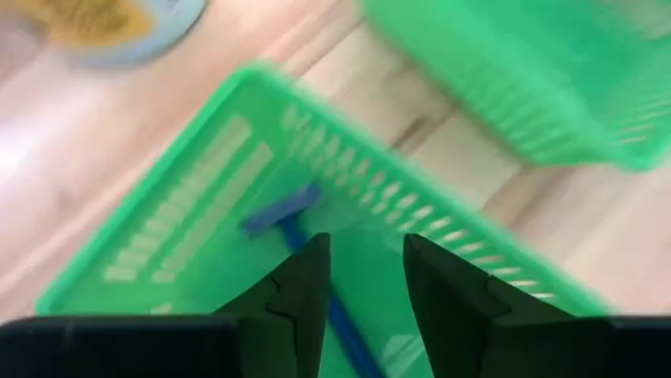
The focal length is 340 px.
Estimate depth: pixel x=262, y=18. Report lengths in centimeters. Leave out the unit. 18.7
Find the distance between pixel x=485, y=114 and the camera. Report lengths in centimeters. Leave out the unit. 16.4
Out of the blue razor seen at x=281, y=216 and pixel x=239, y=26, which is closer in? blue razor seen at x=281, y=216
I want to know how far pixel x=417, y=111 is from the camera. Report lengths in centimeters. Leave out the unit. 17.5
Looking at this photo, is pixel x=264, y=108 or pixel x=389, y=228 farther from where the picture was taken? pixel x=389, y=228
What's the distance to pixel x=447, y=318 from the camera position, in centimeters? Leave out the unit. 7.4
